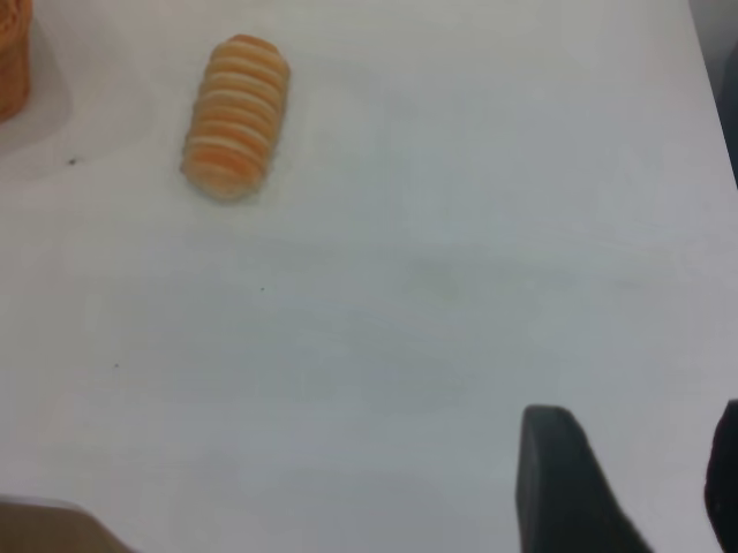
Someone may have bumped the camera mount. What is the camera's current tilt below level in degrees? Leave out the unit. 59
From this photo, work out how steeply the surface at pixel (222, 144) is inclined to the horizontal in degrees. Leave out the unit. 9
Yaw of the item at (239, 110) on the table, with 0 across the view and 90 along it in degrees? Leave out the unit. 85
